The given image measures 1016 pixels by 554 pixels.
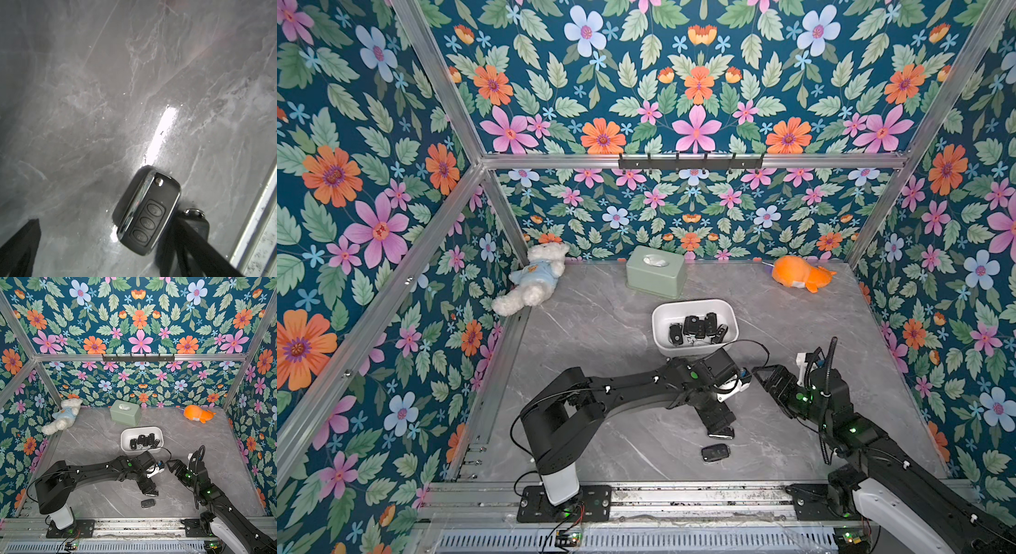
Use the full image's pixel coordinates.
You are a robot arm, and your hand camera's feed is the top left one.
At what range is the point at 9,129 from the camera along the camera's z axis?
0.370 ft

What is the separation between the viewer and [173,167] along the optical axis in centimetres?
15.7

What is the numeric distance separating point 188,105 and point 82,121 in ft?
0.33

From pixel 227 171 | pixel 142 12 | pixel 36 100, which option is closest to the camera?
pixel 36 100

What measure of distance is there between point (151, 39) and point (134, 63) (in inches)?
1.02

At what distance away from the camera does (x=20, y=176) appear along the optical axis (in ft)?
0.38

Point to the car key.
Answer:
(147, 211)

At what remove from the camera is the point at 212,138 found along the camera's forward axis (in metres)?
0.17

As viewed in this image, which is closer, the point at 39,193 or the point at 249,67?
the point at 39,193

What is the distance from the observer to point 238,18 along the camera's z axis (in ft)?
0.55

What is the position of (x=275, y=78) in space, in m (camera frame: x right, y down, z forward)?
(0.134, -0.057, 0.184)

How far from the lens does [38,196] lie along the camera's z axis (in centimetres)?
12.2

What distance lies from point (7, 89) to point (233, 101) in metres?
0.21

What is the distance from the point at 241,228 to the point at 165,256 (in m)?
0.09

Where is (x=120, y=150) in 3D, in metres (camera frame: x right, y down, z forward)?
(-0.018, 0.010, 0.141)

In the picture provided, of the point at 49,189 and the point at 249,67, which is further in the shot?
the point at 249,67

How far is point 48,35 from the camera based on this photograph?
11.9cm

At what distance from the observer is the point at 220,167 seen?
172mm
